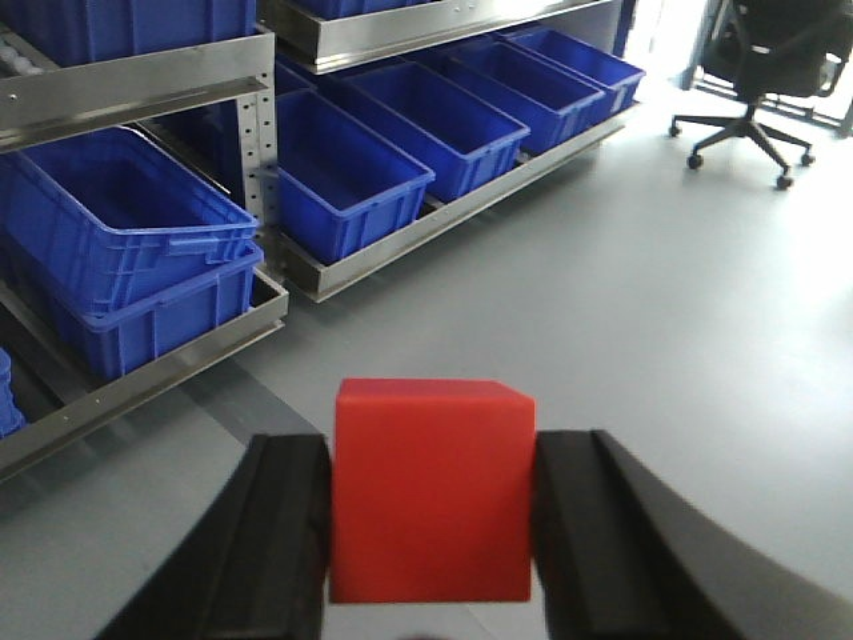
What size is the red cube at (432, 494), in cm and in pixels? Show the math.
Actual size ≈ 3.5 cm
Opposite edges: (431, 602), (435, 380)
Size in the image = √((435 − 431)² + (602 − 380)²) = 222 px
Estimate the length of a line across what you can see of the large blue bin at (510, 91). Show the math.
Actual size ≈ 51.6 cm
Opposite edges: (450, 59), (582, 130)
Size in the image = √((582 − 450)² + (130 − 59)²) = 150 px
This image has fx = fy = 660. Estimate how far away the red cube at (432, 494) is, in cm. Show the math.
Depth = focal length × actual size ÷ size in the image = 660 × 3.5 ÷ 222 = 10.4 cm
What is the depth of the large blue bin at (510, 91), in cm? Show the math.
Depth = focal length × actual size ÷ size in the image = 660 × 51.6 ÷ 150 = 227.0 cm
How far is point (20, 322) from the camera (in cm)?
122.9
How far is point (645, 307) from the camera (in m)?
1.926
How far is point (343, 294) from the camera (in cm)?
184.0
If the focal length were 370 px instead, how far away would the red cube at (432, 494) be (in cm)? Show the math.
Depth = focal length × actual size ÷ size in the image = 370 × 3.5 ÷ 222 = 5.8 cm
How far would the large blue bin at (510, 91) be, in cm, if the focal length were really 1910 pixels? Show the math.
Depth = focal length × actual size ÷ size in the image = 1910 × 51.6 ÷ 150 = 657.0 cm
